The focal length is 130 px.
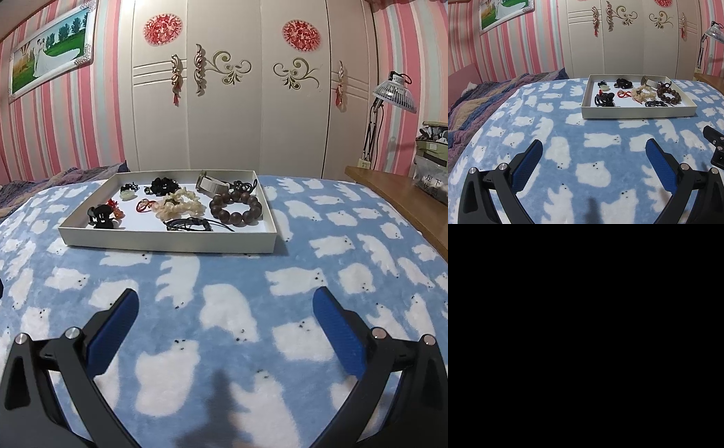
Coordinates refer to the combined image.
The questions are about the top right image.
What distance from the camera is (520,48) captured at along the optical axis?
1.63m

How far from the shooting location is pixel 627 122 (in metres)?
0.29

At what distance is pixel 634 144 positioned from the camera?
0.23 metres

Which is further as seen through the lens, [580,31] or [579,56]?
[579,56]

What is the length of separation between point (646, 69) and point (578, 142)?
3.826 feet

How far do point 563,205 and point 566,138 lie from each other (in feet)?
0.47

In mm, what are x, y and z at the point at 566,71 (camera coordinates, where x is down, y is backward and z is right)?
(-408, -1214, -205)

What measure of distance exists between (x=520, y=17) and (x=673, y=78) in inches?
89.78

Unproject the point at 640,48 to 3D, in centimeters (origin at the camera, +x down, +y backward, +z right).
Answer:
(-60.3, -100.2, 51.8)

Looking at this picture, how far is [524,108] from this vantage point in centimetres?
37.9

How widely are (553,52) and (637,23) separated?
1239 mm

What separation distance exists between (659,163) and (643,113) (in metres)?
0.22

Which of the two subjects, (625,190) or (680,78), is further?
(680,78)

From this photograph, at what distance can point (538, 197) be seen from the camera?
155mm

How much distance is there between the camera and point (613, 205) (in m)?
0.14

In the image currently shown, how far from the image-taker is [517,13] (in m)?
1.26

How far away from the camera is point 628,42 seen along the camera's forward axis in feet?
3.23

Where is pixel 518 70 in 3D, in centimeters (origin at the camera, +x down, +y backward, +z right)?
(-68.1, -185.0, -115.6)

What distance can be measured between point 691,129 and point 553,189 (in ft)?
1.08

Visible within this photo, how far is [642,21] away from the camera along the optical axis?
0.85 metres

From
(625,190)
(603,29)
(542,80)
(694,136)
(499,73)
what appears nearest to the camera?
(625,190)

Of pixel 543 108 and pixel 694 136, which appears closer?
pixel 694 136

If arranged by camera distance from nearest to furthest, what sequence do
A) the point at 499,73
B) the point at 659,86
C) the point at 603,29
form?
1. the point at 659,86
2. the point at 603,29
3. the point at 499,73
